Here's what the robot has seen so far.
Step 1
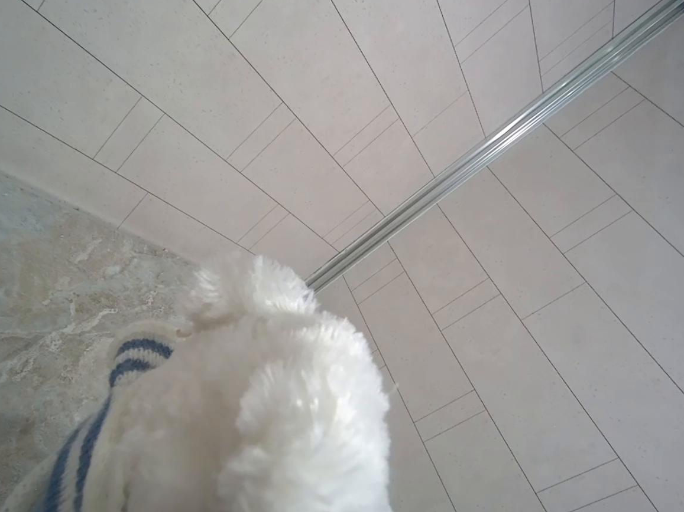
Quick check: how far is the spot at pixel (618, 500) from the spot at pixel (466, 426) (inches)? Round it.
About 9 inches apart.
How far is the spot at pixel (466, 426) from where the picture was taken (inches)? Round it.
Depth: 29 inches.
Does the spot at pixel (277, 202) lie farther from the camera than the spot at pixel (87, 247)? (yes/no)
Yes.
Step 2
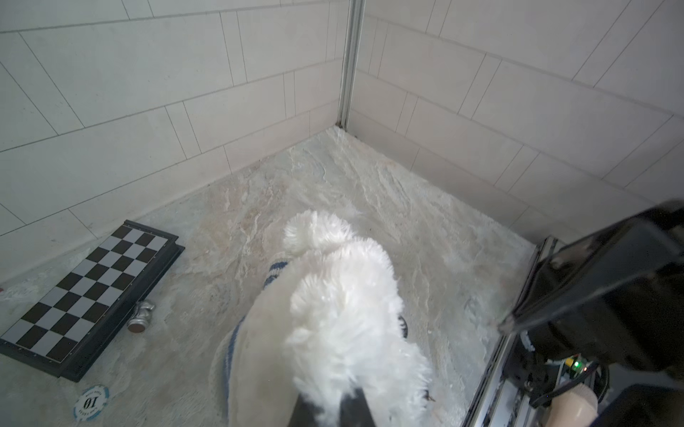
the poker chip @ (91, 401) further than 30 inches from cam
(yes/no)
No.
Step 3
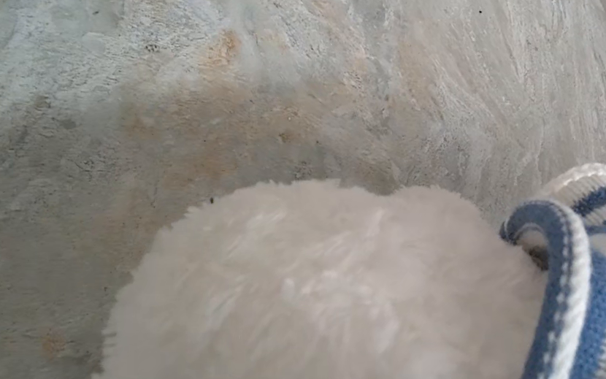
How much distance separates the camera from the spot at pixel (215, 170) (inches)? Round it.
11 inches, roughly.
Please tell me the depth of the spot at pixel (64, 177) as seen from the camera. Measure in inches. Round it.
10 inches, roughly.
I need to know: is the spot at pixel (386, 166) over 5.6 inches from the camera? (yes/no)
Yes.
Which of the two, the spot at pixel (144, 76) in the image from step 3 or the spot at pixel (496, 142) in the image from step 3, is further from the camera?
Probably the spot at pixel (496, 142) in the image from step 3.
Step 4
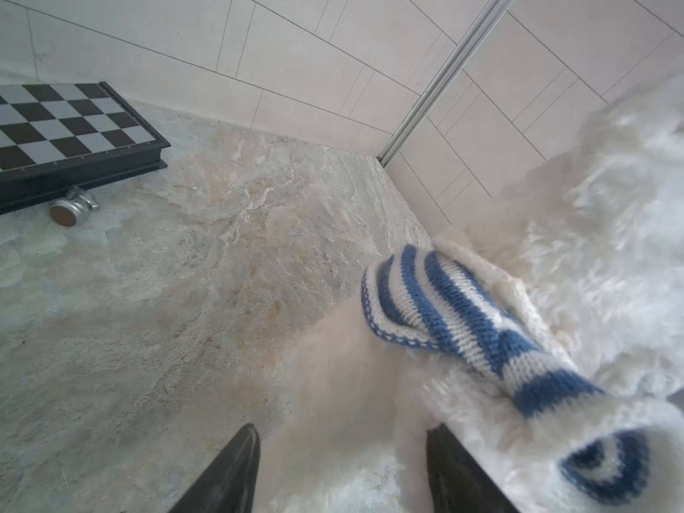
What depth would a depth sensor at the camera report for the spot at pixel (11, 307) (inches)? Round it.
Its depth is about 10 inches.
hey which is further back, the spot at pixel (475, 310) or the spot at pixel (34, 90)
The spot at pixel (34, 90) is farther.
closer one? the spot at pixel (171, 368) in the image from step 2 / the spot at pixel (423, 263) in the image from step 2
Looks like the spot at pixel (171, 368) in the image from step 2.
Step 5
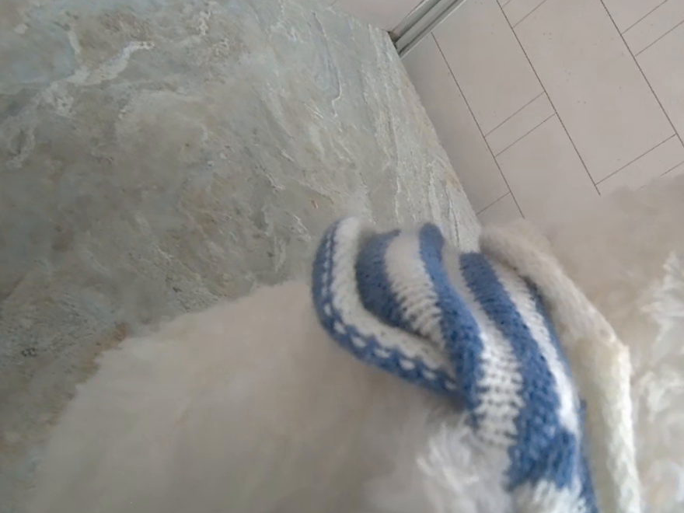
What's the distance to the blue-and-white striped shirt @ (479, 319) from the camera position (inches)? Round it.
3 inches or so.
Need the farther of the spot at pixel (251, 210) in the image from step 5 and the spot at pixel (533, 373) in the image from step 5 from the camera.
The spot at pixel (251, 210) in the image from step 5 is the more distant one.
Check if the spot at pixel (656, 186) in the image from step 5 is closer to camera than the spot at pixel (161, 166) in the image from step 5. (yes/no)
Yes.
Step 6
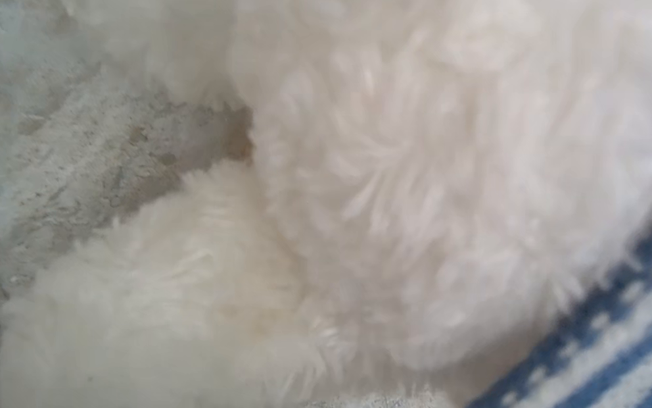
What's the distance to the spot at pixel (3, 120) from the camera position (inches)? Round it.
Roughly 7 inches.
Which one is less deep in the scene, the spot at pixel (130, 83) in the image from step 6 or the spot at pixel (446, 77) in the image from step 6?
Pretty sure it's the spot at pixel (446, 77) in the image from step 6.
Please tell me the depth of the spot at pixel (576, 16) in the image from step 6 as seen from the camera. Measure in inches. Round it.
Depth: 2 inches.
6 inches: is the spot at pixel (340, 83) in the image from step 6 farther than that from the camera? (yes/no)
No.
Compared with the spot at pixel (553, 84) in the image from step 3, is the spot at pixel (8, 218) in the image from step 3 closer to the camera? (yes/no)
Yes.
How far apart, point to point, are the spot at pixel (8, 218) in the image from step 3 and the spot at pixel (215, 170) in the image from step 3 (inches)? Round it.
4 inches or so.
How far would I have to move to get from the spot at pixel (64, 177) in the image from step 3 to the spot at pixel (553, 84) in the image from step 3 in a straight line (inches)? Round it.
Best guess: 18 inches.
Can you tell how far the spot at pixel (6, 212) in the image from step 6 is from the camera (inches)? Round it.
Around 6 inches.
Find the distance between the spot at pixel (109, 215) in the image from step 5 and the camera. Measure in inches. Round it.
It's roughly 15 inches from the lens.
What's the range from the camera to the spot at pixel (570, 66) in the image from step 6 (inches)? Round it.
Roughly 2 inches from the viewpoint.
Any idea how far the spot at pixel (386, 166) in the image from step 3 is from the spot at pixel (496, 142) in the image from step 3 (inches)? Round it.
approx 5 inches
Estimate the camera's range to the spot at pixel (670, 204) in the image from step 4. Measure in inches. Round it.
Roughly 3 inches from the viewpoint.
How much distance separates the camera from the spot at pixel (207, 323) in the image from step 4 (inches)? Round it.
The depth is 14 inches.
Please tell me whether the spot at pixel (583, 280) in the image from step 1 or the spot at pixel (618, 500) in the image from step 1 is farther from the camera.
The more distant is the spot at pixel (583, 280) in the image from step 1.
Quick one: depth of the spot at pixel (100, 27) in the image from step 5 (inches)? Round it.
18 inches, roughly.
